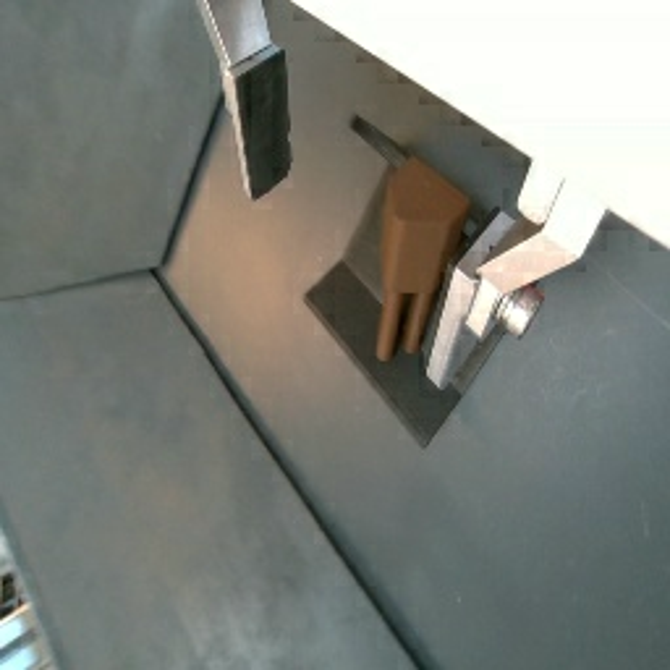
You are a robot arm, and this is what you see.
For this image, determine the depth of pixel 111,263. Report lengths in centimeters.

From where the picture was taken, pixel 111,263 is about 42.6 cm away.

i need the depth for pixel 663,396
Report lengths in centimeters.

By my estimate, pixel 663,396 is 23.3 cm from the camera.

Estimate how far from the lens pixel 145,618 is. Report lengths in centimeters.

The depth of pixel 145,618 is 32.5 cm.

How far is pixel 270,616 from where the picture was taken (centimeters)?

The distance between the lens and pixel 270,616 is 32.6 cm.

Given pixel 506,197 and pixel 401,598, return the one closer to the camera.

Weighing pixel 506,197 against pixel 401,598 for camera distance, the nearer is pixel 506,197.

